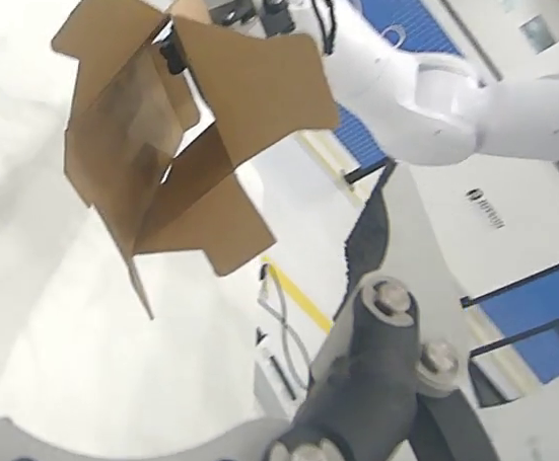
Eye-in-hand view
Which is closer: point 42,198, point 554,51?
Point 42,198
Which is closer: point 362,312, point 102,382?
Point 362,312
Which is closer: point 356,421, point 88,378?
Point 356,421
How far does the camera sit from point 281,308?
Approximately 2039 millimetres
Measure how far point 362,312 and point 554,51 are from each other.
Approximately 6106 millimetres
